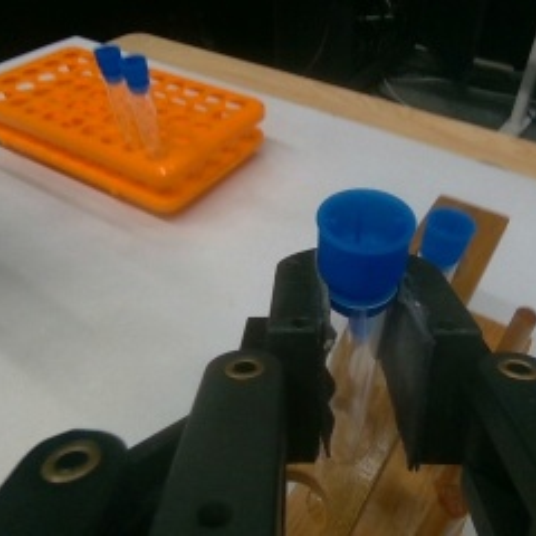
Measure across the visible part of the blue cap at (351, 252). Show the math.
Real size ≈ 1.2 cm
Endpoints: (318, 252), (407, 252)
Size in the image = 407 - 318 = 89 px
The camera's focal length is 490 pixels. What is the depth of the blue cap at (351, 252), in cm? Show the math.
Depth = focal length · real size / size in the image = 490 · 1.2 / 89 = 6.6 cm
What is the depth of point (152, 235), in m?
0.348
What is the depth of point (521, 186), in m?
0.392
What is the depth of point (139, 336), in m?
0.284
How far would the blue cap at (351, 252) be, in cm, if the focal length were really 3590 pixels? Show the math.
Depth = focal length · real size / size in the image = 3590 · 1.2 / 89 = 48.4 cm
